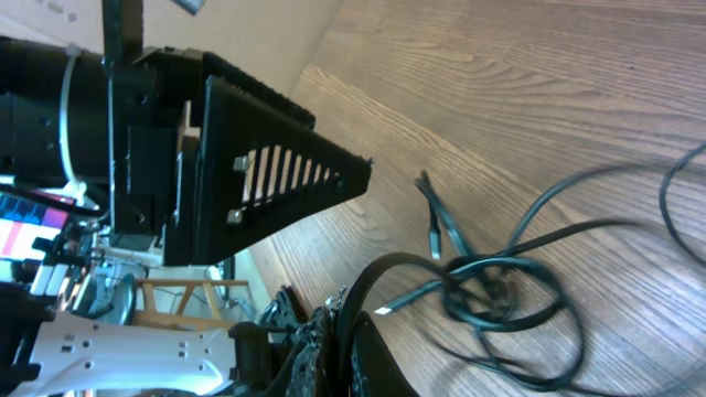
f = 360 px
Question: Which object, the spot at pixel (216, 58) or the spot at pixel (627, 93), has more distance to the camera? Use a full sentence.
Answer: Comparing the spot at pixel (216, 58) with the spot at pixel (627, 93), the object at greater depth is the spot at pixel (627, 93).

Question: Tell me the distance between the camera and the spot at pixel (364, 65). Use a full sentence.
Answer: Measured from the camera, the spot at pixel (364, 65) is 70.5 centimeters away.

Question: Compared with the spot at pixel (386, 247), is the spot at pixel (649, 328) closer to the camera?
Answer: Yes.

